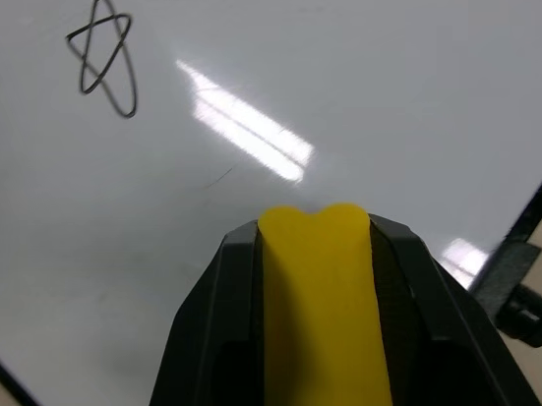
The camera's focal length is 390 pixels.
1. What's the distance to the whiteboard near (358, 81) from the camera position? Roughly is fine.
133 millimetres.
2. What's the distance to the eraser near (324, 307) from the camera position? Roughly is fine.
86 millimetres.
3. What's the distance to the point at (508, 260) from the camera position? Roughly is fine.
107 millimetres.
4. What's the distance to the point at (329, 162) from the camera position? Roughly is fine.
130 millimetres.
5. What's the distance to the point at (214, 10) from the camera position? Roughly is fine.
146 millimetres.
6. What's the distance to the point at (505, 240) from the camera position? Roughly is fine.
116 millimetres.
